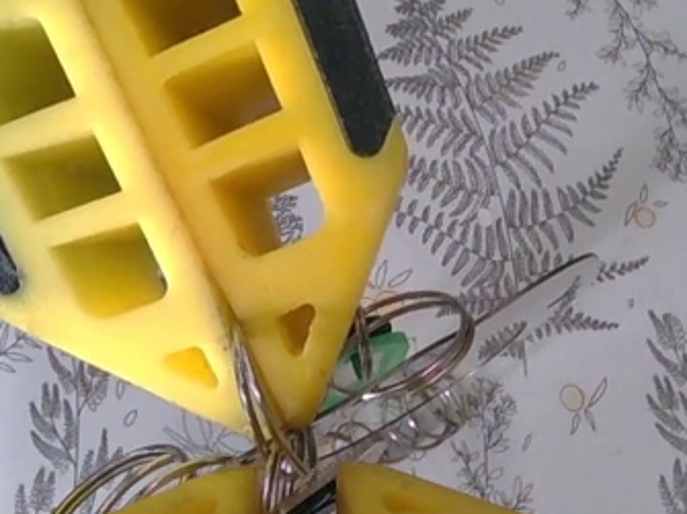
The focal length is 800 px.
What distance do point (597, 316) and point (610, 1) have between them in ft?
0.445

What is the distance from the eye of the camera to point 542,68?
1.035ft

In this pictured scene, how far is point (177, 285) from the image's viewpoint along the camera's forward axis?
0.087 metres

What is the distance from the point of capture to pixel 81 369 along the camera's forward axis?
26.3 centimetres

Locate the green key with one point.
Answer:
[370, 349]

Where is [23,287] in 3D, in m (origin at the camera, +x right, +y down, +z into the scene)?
(-0.036, 0.003, 0.087)

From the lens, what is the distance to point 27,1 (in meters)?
0.076

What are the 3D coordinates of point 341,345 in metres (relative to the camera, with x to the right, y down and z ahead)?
(0.000, 0.010, 0.093)

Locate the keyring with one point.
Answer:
(446,324)

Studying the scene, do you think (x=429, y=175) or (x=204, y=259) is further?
(x=429, y=175)

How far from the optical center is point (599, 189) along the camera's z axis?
299mm

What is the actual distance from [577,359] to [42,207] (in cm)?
22.4

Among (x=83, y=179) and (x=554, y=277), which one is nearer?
(x=83, y=179)

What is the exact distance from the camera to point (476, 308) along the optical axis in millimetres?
280

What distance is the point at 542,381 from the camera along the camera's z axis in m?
0.273

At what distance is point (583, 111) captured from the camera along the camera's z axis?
0.310 metres

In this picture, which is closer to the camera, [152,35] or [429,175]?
[152,35]

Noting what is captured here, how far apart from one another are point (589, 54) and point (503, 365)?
0.133 meters

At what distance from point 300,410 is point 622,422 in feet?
0.664
